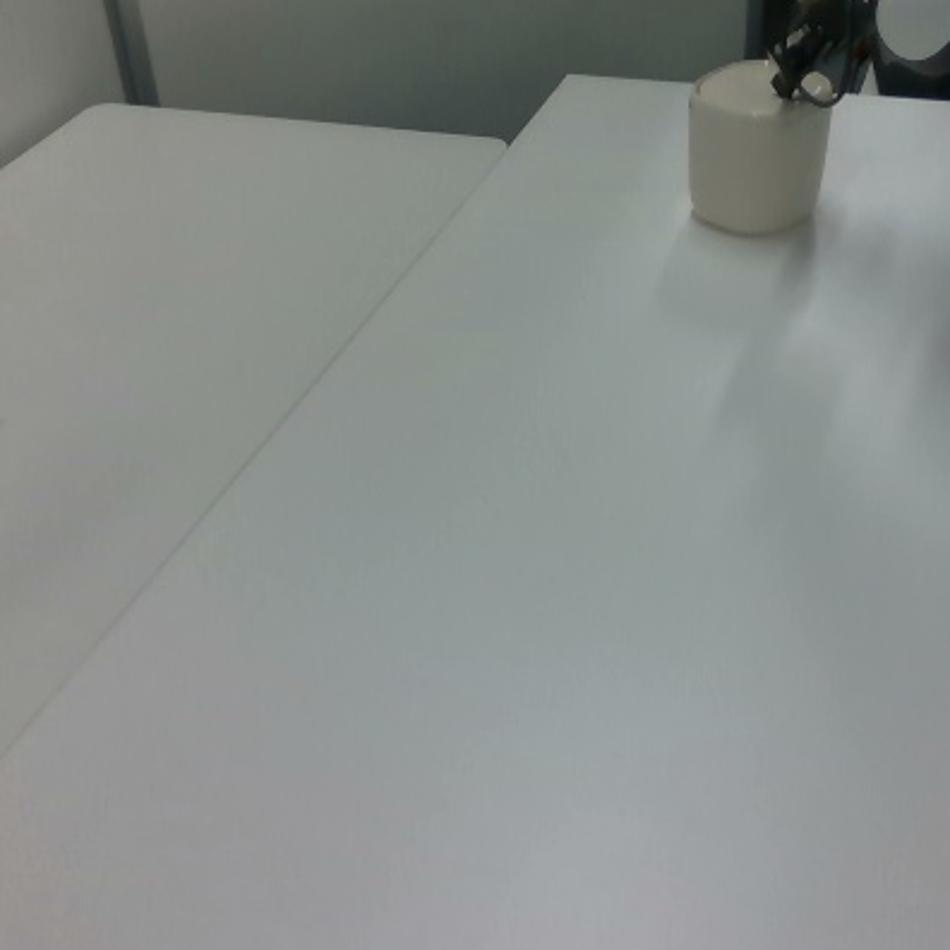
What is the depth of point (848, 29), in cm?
133.8
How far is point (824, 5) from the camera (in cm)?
133.1
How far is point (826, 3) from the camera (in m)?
1.328
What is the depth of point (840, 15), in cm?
132.5
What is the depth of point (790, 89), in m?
1.464
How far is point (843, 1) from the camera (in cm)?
131.2
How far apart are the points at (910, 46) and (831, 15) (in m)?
0.184
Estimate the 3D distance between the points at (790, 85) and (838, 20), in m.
0.131
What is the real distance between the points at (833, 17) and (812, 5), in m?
0.026
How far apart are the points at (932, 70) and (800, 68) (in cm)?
25.7
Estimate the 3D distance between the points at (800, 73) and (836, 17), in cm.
10.1
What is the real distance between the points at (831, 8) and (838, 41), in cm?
7.4
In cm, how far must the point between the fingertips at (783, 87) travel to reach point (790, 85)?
2.2
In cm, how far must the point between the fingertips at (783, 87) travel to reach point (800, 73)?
5.1
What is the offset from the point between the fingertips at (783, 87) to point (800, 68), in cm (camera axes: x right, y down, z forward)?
0.5, -0.4, -5.5
